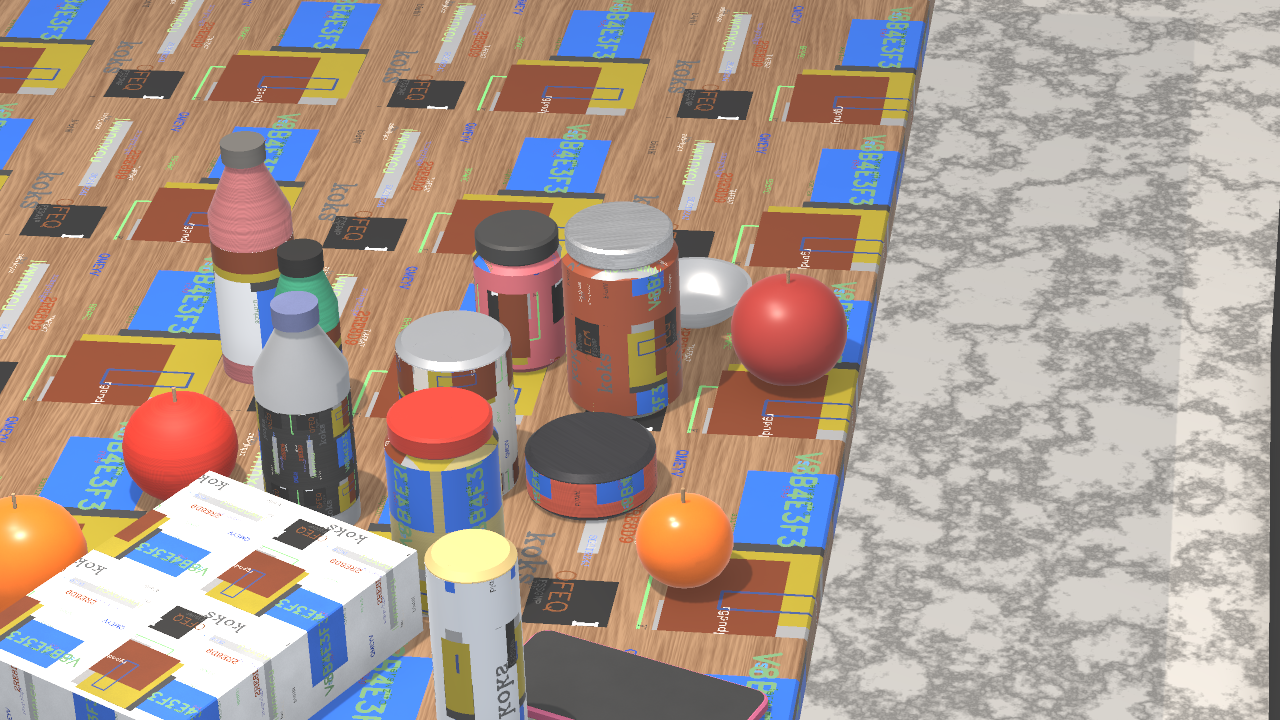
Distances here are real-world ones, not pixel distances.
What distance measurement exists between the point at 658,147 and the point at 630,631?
0.644 meters

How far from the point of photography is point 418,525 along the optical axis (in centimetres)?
223.5

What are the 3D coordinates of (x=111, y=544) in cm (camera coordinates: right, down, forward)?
(-32.2, 11.3, 224.8)

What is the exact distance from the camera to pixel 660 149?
2805 millimetres

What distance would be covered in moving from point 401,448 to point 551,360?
0.321 m

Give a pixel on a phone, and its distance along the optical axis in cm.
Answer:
(624,685), 219.2 cm

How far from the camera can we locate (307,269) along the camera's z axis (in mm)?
2402

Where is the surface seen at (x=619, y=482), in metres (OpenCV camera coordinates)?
(-0.013, 0.078, 2.348)

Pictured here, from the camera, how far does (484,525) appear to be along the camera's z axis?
2.243 m

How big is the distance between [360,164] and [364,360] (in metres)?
0.295

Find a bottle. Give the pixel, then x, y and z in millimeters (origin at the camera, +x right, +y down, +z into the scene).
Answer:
[246, 250], at (-264, -73, 2470)

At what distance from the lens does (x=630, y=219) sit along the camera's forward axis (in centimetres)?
243.7

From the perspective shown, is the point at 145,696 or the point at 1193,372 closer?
the point at 145,696

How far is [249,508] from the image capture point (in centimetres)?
227.7

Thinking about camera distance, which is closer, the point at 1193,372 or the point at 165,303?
the point at 165,303

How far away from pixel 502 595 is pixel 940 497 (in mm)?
1445

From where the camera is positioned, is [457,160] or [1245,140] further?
[1245,140]

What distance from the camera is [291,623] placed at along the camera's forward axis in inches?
85.34

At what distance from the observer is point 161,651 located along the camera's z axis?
2.147 meters
